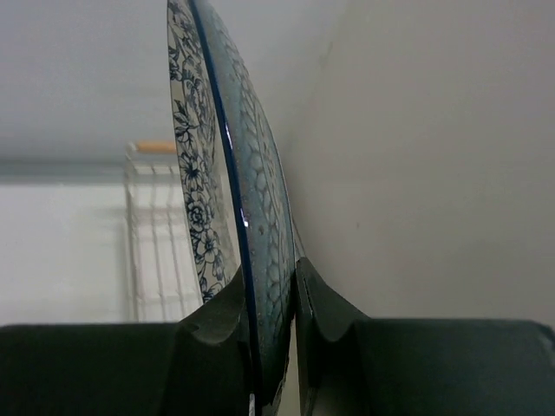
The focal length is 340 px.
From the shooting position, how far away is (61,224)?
531 millimetres

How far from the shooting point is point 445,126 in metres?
0.393

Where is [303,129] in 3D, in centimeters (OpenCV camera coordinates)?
(4.1, -16.8, 69.3)

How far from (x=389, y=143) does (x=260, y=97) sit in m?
0.285

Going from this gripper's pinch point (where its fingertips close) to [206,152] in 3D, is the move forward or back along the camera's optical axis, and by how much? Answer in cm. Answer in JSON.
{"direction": "forward", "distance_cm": 3.9}

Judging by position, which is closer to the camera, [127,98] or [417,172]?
[417,172]

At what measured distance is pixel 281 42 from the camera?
568 mm

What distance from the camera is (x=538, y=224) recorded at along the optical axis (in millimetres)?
311

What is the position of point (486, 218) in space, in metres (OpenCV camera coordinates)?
(0.211, 0.007, 0.354)

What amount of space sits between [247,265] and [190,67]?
116mm

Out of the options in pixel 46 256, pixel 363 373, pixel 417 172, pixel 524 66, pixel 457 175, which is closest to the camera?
pixel 363 373

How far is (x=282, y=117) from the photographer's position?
70.0cm

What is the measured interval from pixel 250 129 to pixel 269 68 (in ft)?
1.802

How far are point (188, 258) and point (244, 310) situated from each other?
0.489 meters

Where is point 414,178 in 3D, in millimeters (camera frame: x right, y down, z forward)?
(167, -43, 437)

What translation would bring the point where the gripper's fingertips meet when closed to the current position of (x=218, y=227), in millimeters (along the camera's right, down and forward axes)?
(-35, -13, 50)

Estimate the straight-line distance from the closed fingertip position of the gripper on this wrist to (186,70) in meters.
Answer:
0.103

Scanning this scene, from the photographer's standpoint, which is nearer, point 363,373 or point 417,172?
point 363,373

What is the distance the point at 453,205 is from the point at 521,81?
13.9cm

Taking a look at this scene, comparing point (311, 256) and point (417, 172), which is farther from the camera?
point (311, 256)

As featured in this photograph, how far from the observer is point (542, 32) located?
0.991ft

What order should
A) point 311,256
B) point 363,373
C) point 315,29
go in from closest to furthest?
1. point 363,373
2. point 315,29
3. point 311,256

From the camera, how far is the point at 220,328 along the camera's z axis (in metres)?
0.072

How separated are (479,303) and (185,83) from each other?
0.364 meters

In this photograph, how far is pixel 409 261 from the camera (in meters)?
0.451

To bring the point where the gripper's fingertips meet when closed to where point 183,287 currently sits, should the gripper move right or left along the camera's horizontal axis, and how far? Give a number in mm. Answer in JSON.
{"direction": "left", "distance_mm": 150}

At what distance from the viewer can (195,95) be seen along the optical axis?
171 millimetres
